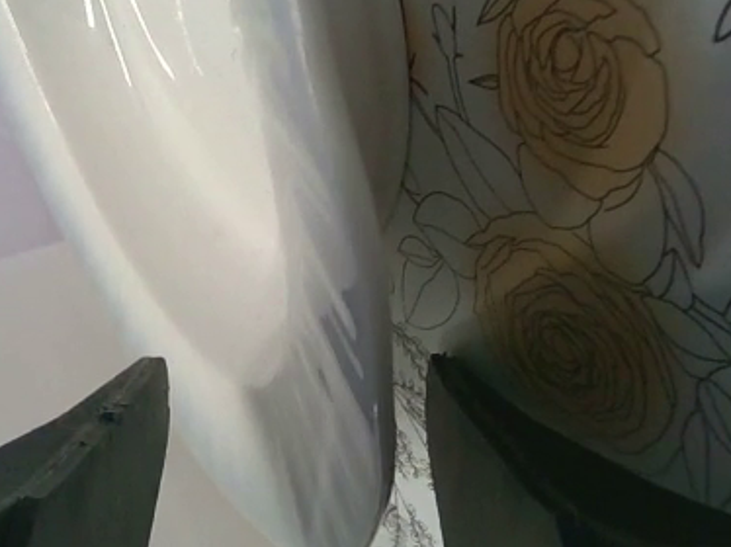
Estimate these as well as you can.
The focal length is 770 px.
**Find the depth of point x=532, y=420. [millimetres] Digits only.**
110

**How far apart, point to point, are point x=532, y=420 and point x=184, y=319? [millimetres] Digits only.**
102

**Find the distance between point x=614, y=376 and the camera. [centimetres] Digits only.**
10.9

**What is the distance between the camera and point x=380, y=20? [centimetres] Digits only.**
11.1

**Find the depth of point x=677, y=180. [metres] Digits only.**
0.087

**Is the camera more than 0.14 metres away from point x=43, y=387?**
Yes

